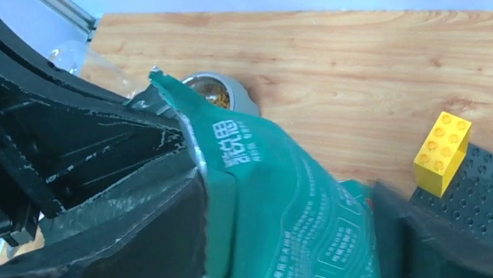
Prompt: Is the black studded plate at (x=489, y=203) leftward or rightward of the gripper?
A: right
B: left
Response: A

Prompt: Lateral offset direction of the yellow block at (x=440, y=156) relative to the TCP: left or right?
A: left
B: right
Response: B

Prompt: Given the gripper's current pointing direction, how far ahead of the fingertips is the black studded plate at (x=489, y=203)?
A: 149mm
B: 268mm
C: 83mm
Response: A

